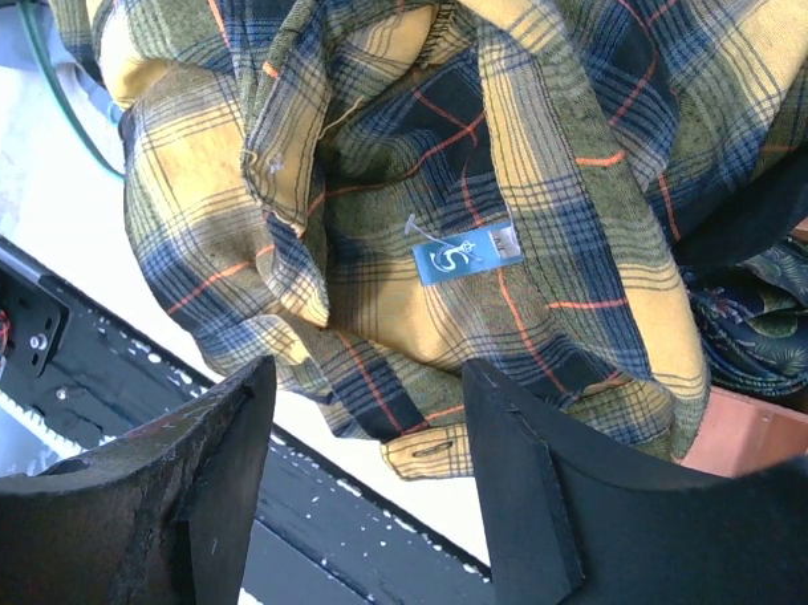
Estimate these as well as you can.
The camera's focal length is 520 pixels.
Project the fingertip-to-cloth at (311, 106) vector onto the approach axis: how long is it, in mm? 67 mm.
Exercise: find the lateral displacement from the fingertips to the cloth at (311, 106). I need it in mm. Left: 18 mm.
